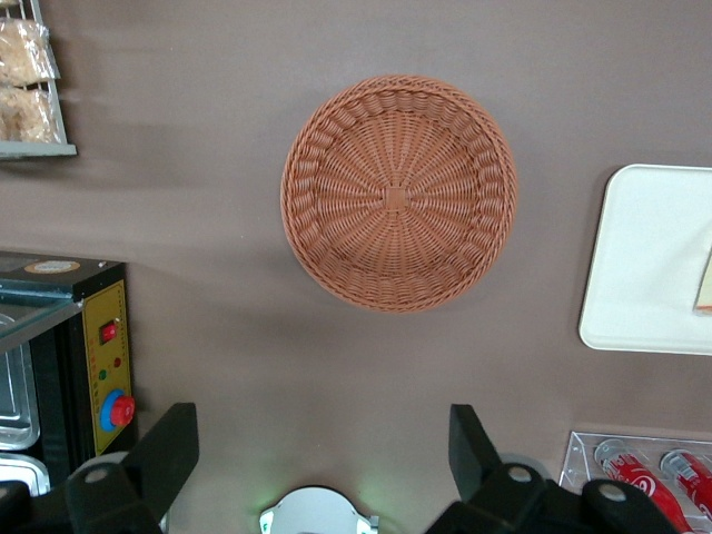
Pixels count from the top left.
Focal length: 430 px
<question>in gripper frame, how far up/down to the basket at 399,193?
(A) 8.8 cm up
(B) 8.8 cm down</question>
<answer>A</answer>
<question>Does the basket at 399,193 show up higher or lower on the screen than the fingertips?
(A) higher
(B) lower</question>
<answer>A</answer>
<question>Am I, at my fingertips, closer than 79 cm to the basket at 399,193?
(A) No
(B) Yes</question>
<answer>B</answer>
